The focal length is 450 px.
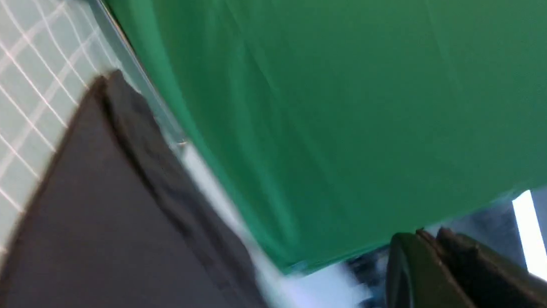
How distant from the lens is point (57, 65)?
46.0cm

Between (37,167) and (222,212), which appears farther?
(222,212)

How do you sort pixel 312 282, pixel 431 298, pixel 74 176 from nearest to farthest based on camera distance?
pixel 431 298, pixel 74 176, pixel 312 282

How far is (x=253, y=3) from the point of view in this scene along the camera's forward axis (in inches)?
25.61

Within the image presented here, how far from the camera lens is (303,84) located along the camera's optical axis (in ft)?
2.360

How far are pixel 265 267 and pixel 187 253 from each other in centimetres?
27.5

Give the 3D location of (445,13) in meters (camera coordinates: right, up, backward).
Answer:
(0.240, 0.197, -0.642)

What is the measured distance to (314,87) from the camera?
2.365ft

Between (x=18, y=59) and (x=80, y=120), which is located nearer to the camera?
(x=18, y=59)

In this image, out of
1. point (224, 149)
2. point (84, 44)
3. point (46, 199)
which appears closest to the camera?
point (46, 199)

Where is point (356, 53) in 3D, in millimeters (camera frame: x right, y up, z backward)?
(124, 152, -687)

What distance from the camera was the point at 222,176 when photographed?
30.84 inches

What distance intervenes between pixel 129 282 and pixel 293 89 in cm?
41.1

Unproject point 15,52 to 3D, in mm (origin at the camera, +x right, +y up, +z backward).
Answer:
(-235, 93, -407)

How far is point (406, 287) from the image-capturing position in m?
0.099

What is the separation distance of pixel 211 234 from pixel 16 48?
34.2 centimetres

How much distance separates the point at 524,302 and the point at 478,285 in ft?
0.042

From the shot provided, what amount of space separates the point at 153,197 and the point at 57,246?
0.578 feet

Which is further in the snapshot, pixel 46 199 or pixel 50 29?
pixel 50 29

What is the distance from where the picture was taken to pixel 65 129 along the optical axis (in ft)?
1.423

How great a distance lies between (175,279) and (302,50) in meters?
0.383

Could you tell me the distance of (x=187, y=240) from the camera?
572 mm

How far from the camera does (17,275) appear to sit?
1.040 feet
